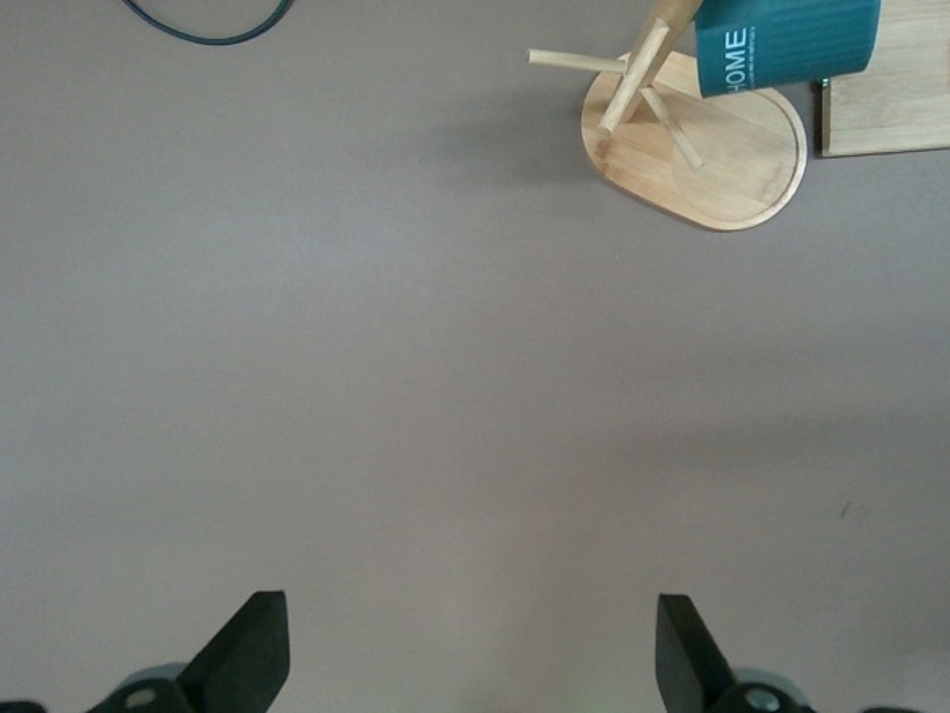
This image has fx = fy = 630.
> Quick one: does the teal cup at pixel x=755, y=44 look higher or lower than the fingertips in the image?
higher
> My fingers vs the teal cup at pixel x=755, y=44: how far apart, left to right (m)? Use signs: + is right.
+0.154
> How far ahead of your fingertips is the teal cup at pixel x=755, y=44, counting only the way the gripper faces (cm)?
22.5
